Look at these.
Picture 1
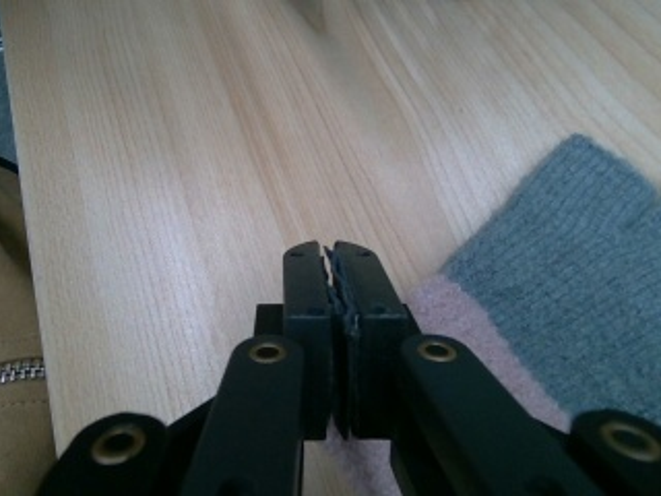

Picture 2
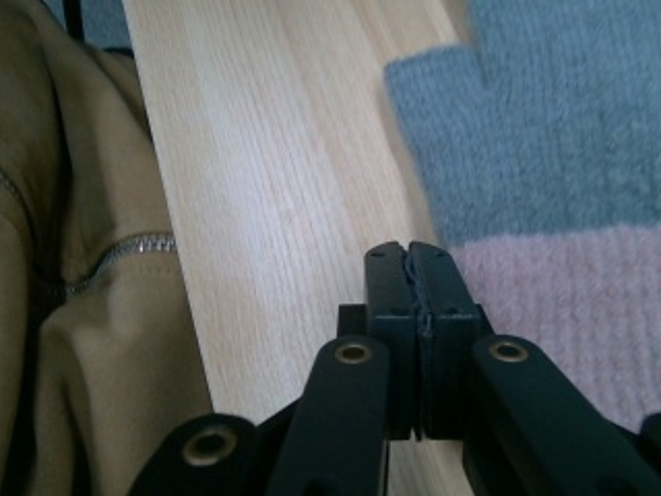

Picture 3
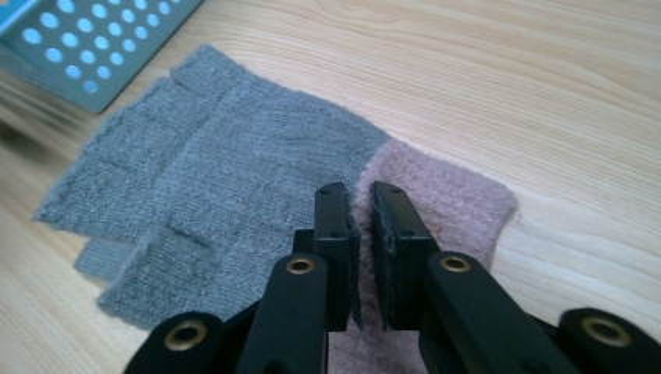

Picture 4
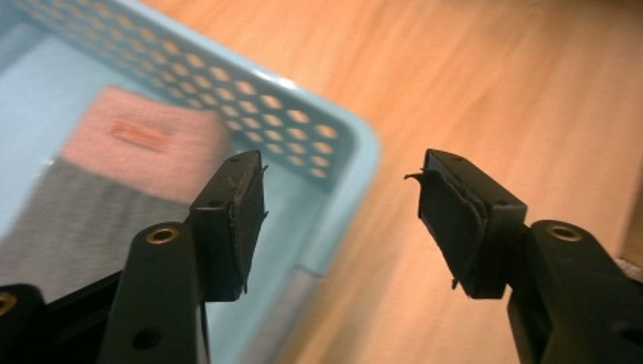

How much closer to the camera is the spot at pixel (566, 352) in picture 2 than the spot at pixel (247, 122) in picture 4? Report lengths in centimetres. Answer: 9.1 centimetres
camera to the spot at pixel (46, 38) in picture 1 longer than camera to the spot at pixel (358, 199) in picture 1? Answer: yes
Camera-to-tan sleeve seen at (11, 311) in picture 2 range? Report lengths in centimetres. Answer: 14.1 centimetres
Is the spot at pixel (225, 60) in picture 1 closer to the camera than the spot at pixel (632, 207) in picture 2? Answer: no
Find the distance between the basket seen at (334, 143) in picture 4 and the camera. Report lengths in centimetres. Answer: 15.7 centimetres
